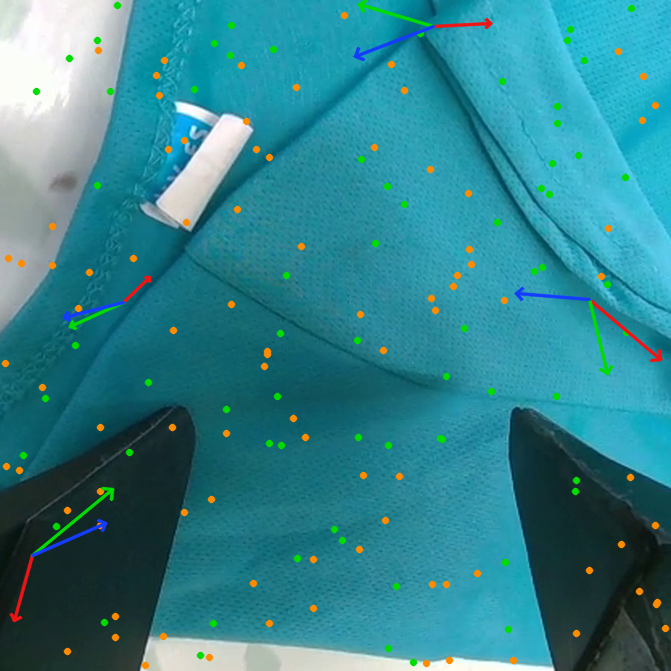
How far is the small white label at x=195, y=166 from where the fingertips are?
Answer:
2.6 inches
